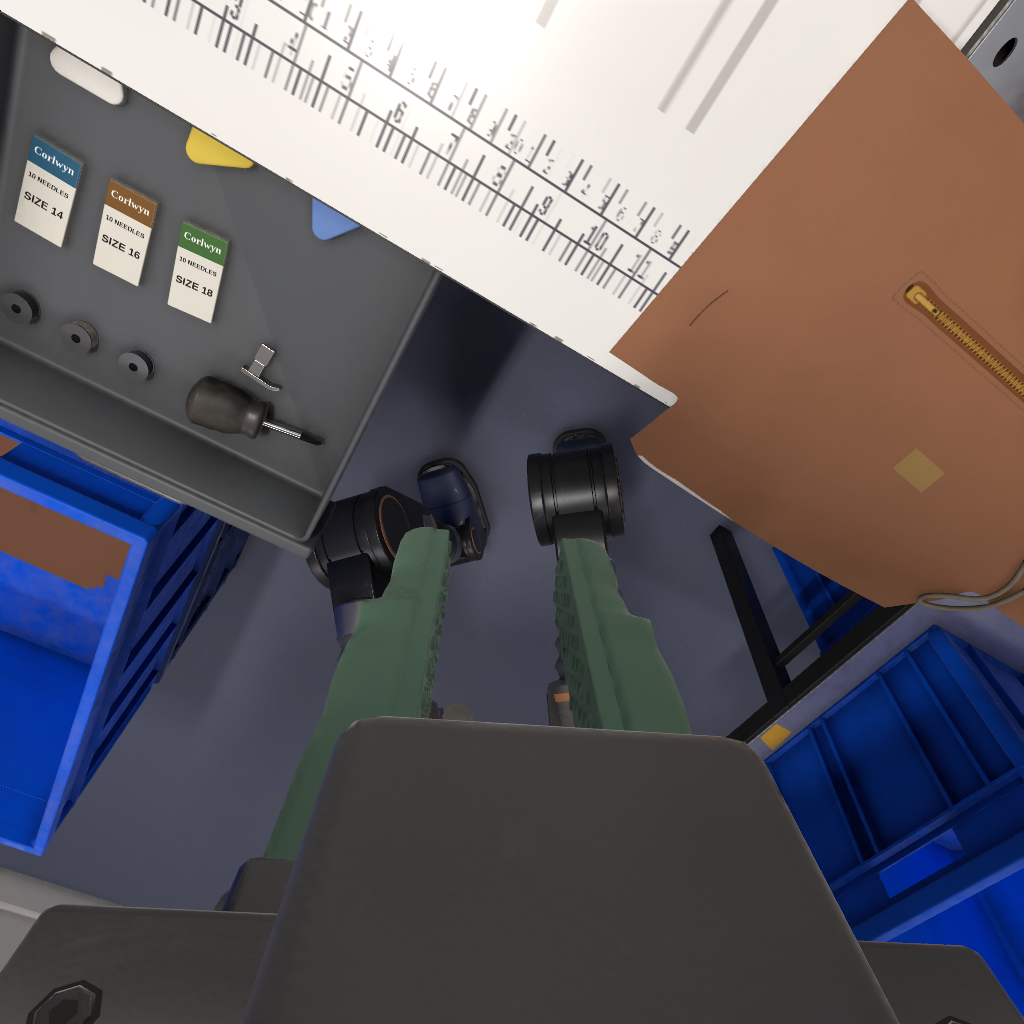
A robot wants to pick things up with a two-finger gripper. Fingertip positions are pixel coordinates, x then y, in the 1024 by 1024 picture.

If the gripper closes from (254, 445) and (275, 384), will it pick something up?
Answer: Yes

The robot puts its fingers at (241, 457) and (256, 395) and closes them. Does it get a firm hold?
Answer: No

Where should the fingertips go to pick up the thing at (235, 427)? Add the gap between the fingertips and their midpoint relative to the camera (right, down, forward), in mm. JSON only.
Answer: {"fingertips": [[232, 440], [254, 370]], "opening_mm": 61, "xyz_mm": [-194, -76, 488]}

